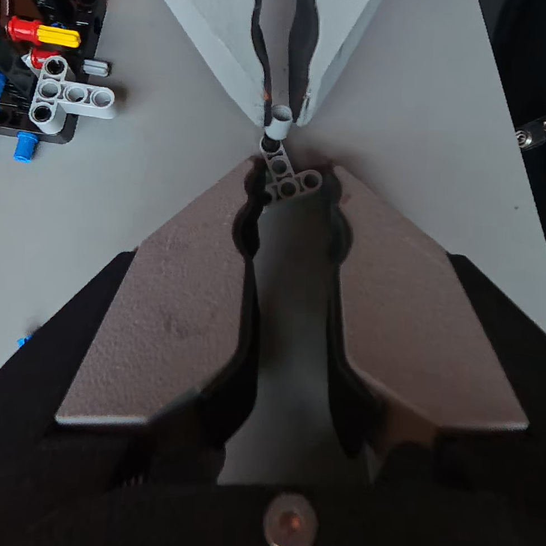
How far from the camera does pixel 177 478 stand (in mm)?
62

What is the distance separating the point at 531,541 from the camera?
0.052 meters

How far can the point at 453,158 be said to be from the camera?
0.154 metres

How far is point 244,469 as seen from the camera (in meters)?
0.143

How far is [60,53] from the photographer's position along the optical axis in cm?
14.3

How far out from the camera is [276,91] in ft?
0.499

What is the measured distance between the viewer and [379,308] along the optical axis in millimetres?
83

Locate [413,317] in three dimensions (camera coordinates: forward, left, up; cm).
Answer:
(8.1, -2.5, -0.7)

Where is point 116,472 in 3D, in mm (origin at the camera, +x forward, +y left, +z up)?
(64, 20, -25)

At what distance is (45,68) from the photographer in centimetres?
13.5

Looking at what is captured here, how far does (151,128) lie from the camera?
0.497ft

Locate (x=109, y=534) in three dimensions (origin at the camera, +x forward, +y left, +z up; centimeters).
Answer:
(5.5, 1.7, -2.7)
